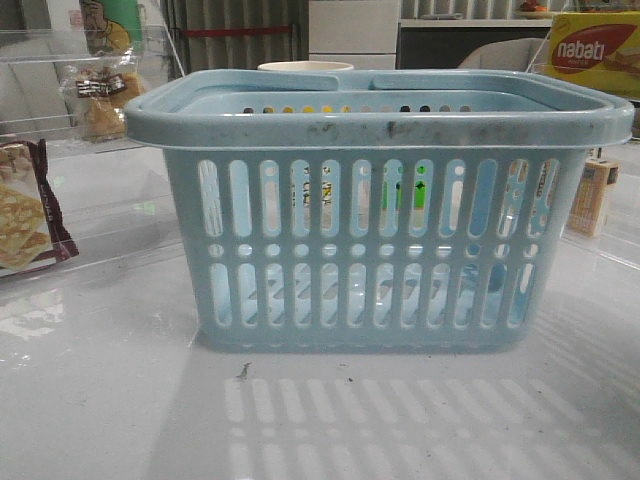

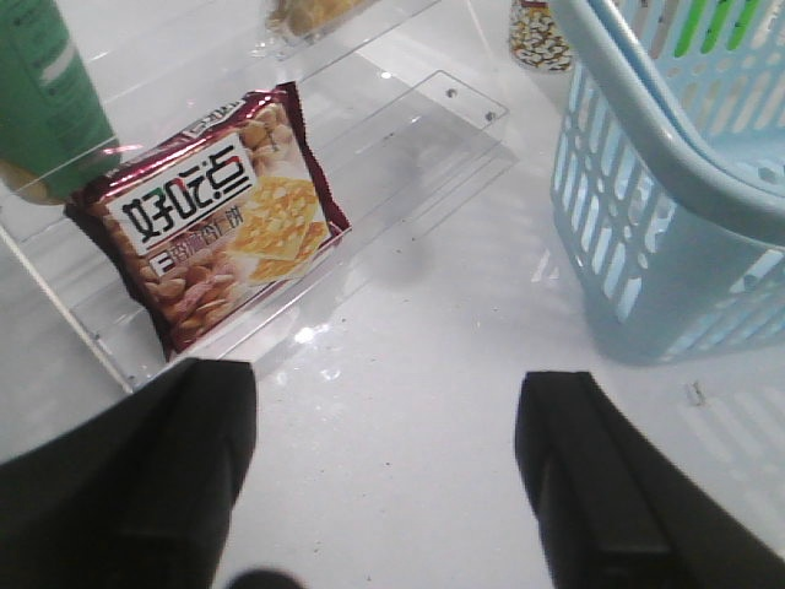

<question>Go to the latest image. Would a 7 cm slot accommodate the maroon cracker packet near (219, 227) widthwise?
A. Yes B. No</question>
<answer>B.</answer>
